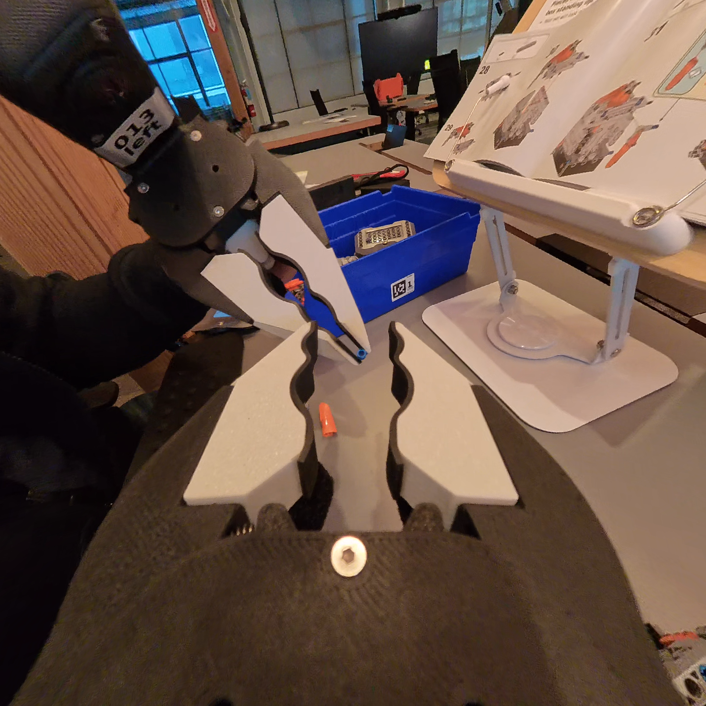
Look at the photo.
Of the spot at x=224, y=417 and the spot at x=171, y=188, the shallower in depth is the spot at x=224, y=417.
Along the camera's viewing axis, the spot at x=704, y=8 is 16.6 centimeters out.
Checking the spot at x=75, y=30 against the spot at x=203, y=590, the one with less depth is the spot at x=203, y=590.
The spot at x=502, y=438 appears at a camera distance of 7.6 centimeters.
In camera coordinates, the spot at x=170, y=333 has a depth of 31.9 centimeters.
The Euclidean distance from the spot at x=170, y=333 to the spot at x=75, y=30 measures 26.9 centimeters.
